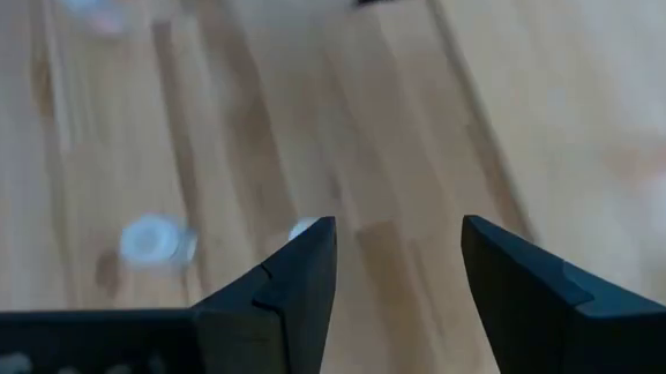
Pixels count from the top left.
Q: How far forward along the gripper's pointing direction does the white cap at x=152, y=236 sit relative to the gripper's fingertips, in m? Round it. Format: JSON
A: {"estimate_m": 0.17}
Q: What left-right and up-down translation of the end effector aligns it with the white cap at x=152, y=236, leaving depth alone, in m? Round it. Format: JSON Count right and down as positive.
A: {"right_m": -0.19, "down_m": 0.10}
